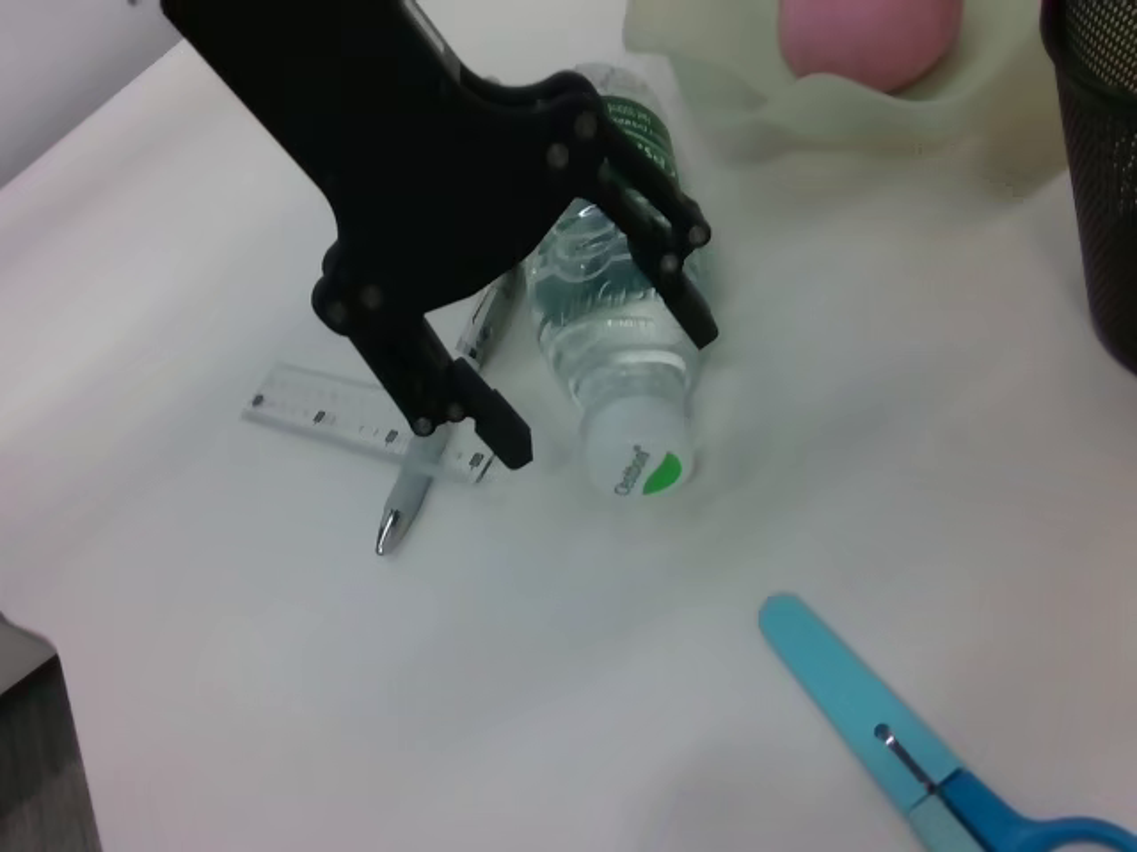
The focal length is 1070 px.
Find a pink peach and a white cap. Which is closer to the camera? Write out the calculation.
Pink peach: at (871, 39), depth: about 37.3 cm
White cap: at (644, 465), depth: about 31.7 cm
Compare the depths: 31.7 < 37.3
Answer: white cap
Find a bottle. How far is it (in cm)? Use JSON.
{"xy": [613, 382], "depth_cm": 32.9}
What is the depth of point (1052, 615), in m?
0.274
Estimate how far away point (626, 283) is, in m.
0.345
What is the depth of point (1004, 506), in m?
0.296
